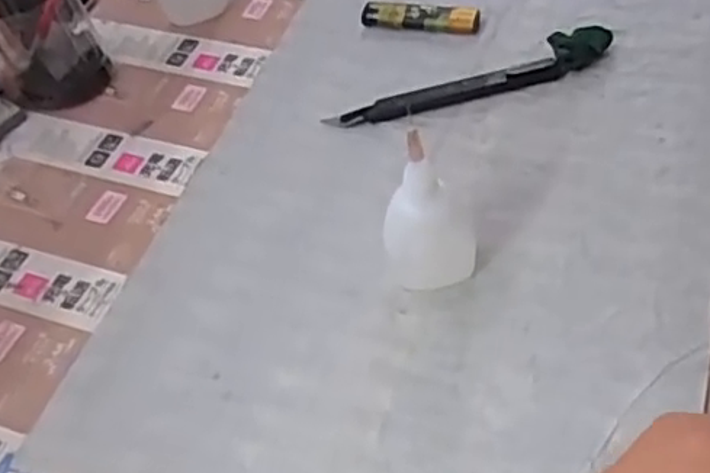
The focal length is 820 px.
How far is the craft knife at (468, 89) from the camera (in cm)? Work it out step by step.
Edges: (342, 127), (605, 28)
Real size across the line of sight ≈ 17.8 cm
Apparent size = √((605 − 342)² + (127 − 28)²) = 281 px
Depth = focal length × real size / apparent size = 820 × 17.8 / 281 = 51.9 cm
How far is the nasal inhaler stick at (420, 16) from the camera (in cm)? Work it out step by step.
Edges: (361, 13), (480, 22)
Real size across the line of sight ≈ 8.2 cm
Apparent size = √((480 − 361)² + (22 − 13)²) = 119 px
Depth = focal length × real size / apparent size = 820 × 8.2 / 119 = 56.5 cm
